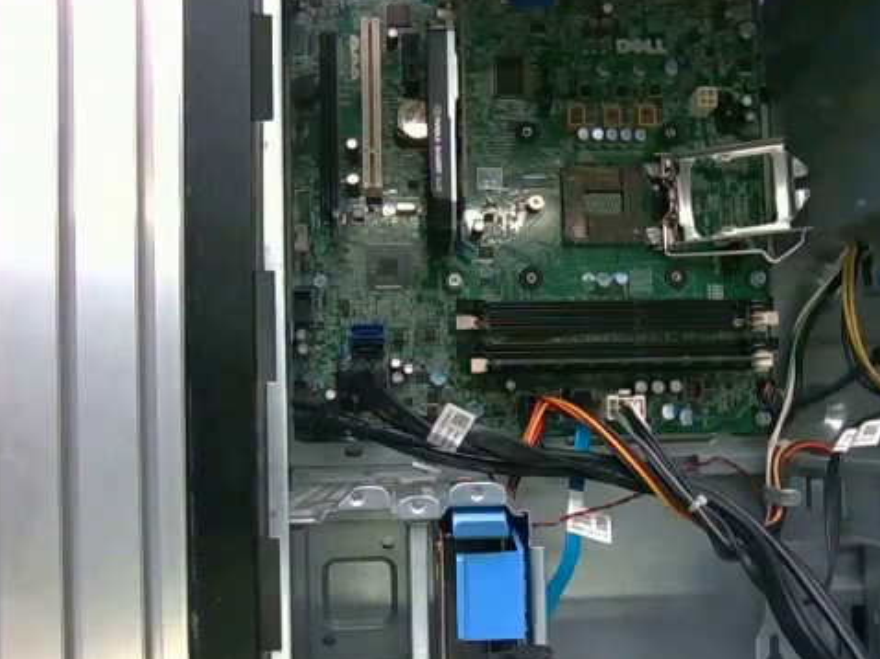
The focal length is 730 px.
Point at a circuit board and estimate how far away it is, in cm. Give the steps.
Pixel: (577, 85)
Edge pixels: (525, 9), (530, 403)
Apparent span = sqrt((530 - 525)**2 + (403 - 9)**2) = 394 px
Actual span ~ 20.4 cm
Depth = focal length * actual span / apparent span = 730 * 20.4 / 394 = 37.8 cm
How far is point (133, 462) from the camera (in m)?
0.369
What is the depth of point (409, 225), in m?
0.365
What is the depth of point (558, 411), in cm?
33.2
